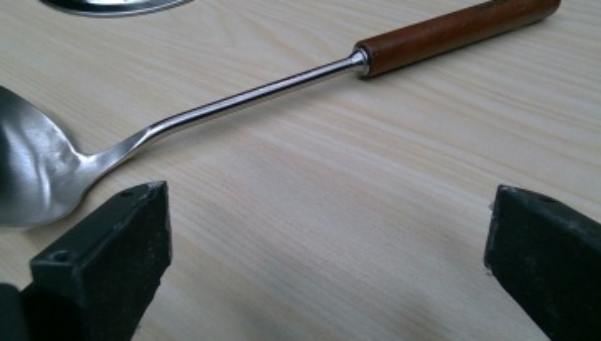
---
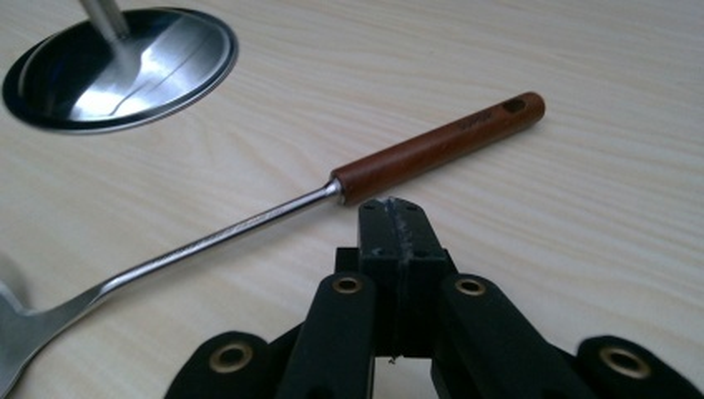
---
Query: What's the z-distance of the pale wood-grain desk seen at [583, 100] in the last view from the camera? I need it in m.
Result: Its depth is about 0.212 m.
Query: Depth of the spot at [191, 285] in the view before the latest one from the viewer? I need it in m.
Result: The spot at [191, 285] in the view before the latest one sits about 0.121 m away.
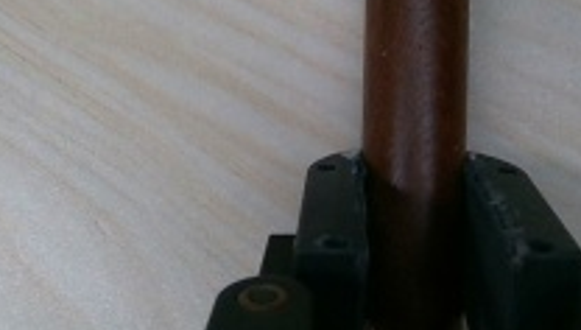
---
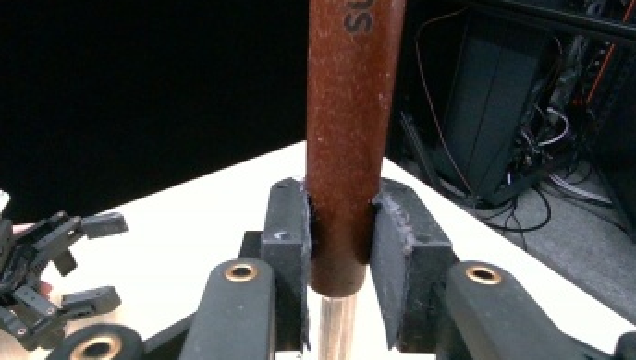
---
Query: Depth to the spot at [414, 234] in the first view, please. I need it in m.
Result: The camera is 0.132 m from the spot at [414, 234] in the first view.
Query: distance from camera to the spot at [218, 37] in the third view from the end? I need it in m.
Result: It's 0.256 m away.
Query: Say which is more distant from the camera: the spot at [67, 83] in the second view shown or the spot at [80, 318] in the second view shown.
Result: The spot at [67, 83] in the second view shown is deeper.
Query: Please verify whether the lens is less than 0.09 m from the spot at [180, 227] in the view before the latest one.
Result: no
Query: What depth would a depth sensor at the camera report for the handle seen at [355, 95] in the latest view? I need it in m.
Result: It's 0.079 m away.
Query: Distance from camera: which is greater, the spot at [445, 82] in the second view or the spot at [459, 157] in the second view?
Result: The spot at [445, 82] in the second view, I'd say.
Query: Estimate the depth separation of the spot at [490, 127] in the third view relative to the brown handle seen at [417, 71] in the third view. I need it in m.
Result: 0.026 m behind.
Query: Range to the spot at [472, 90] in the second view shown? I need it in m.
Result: Roughly 0.221 m from the viewpoint.
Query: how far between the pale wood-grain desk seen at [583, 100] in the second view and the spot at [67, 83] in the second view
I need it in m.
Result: About 0.317 m, straight-line.
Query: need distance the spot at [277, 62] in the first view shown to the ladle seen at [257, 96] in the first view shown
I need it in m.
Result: Looks like 0.037 m.
